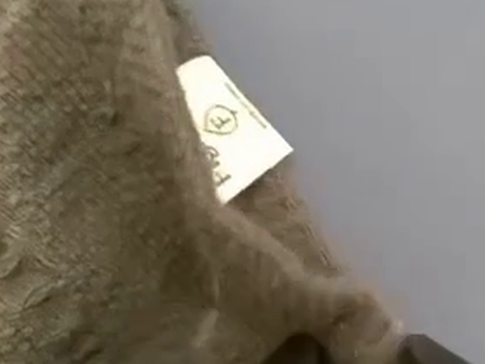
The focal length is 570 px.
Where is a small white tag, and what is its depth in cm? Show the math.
Position in the image: (247, 147)
Endpoints: (177, 71), (259, 177)
Apparent size = √((259 − 177)² + (177 − 71)²) = 134 px
True size ≈ 2.8 cm
Depth = focal length × true size / apparent size = 570 × 2.8 / 134 = 11.9 cm
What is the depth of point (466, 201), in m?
0.117
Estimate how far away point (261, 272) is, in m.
0.105
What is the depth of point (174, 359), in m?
0.107
